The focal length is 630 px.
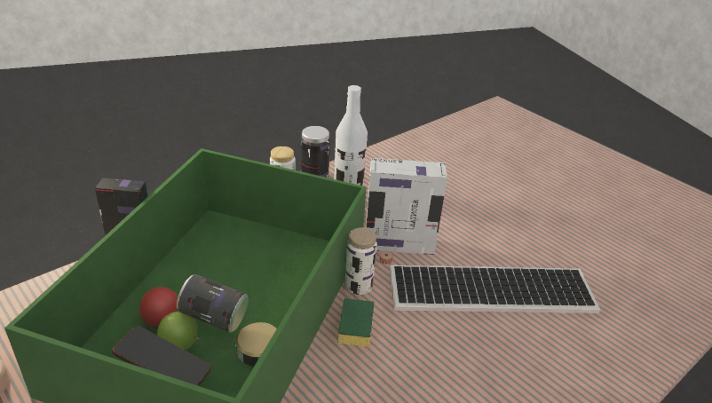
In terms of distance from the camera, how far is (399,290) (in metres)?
1.322

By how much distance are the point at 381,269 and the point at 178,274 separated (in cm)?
43.9

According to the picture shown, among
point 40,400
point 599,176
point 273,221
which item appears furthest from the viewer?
point 599,176

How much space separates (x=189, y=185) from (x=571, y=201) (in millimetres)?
977

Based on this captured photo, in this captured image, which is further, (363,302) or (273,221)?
(273,221)

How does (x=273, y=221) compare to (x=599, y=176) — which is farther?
(x=599, y=176)

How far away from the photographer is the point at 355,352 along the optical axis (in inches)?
47.21

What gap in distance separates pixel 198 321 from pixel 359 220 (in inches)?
15.48

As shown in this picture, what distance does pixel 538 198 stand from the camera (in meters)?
1.670

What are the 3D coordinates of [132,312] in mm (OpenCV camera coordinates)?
(-441, 220, 1246)

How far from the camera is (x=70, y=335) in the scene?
1128mm

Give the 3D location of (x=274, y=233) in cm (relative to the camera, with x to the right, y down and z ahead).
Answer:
(-19.0, 7.6, 147.6)

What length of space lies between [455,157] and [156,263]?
2.926ft

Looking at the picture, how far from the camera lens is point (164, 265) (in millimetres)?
1364

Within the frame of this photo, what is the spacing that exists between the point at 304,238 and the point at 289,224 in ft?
0.162

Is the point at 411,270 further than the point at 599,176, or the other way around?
the point at 599,176

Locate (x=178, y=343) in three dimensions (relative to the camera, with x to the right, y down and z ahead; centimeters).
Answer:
(-31.9, 25.5, 113.0)

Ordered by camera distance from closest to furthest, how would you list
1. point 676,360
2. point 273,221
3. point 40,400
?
point 40,400 → point 676,360 → point 273,221

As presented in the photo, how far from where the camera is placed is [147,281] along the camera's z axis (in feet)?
4.331

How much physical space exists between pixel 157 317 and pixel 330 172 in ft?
2.246

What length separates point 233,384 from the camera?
1.118 meters

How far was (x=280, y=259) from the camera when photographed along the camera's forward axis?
1.402 metres

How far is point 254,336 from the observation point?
45.92 inches
